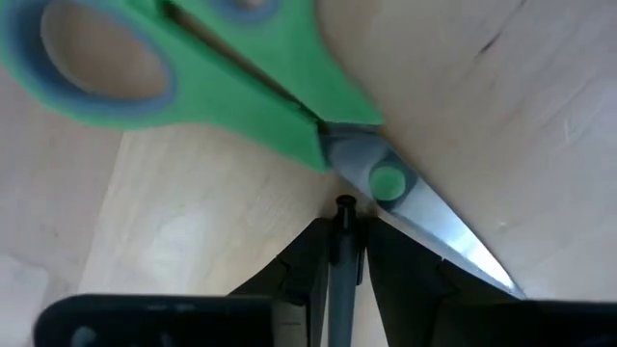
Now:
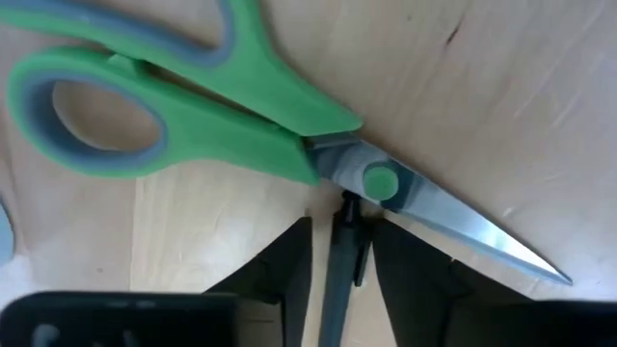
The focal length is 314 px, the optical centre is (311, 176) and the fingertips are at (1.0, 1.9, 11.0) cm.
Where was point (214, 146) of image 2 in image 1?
[226, 113]
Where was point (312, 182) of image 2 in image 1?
[321, 170]
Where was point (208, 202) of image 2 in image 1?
[202, 172]
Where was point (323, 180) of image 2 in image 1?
[330, 170]
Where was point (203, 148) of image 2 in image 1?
[213, 113]
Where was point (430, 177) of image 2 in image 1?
[431, 184]
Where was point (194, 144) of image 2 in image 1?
[203, 105]
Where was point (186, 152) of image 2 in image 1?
[192, 113]
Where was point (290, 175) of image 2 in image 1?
[299, 159]
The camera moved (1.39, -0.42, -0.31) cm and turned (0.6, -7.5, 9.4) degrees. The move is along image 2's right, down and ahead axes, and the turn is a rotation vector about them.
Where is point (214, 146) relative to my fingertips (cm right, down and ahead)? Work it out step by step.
In image 1: (226, 113)
Lens distortion: small
With the camera's turn undone = (226, 113) rotated by (-0.6, 7.5, -9.4) degrees = (260, 129)
Parallax in x = 260 - 214 = 46 px
Pixels from centre = 260 - 311 = -51 px
Depth = (focal length · move right - pixels from centre · move ahead) / parallax = (314 · 1.39 - (-51) · (-0.31)) / 46 = (436.46 - 15.81) / 46 = 420.65 / 46 = 9.1 cm
Right of the camera = (x - centre x) · depth / focal length = (214 - 311) · 9.1 / 314 = -2.8 cm
Down from the camera = (y - centre y) · depth / focal length = (146 - 176) · 9.1 / 314 = -0.9 cm
Offset = (right, down, depth) - fingertips = (-2.8, -0.9, 9.1) - (1.0, 1.9, 11.0) = (-3.8, -2.8, -1.9) cm
Between the fingers? no
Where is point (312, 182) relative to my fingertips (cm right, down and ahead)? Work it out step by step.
In image 1: (321, 170)
Lens distortion: small
With the camera's turn undone = (321, 170) rotated by (-0.6, 7.5, -9.4) degrees = (361, 168)
Parallax in x = 361 - 312 = 49 px
Pixels from centre = 361 - 311 = 50 px
Depth = (focal length · move right - pixels from centre · move ahead) / parallax = (314 · 1.39 - 50 · (-0.31)) / 49 = (436.46 - (-15.5)) / 49 = 451.96 / 49 = 9.2 cm
Right of the camera = (x - centre x) · depth / focal length = (312 - 311) · 9.2 / 314 = 0.0 cm
Down from the camera = (y - centre y) · depth / focal length = (182 - 176) · 9.2 / 314 = 0.2 cm
Offset = (right, down, depth) - fingertips = (0.0, 0.2, 9.2) - (1.0, 1.9, 11.0) = (-1.0, -1.7, -1.8) cm
Between the fingers? no
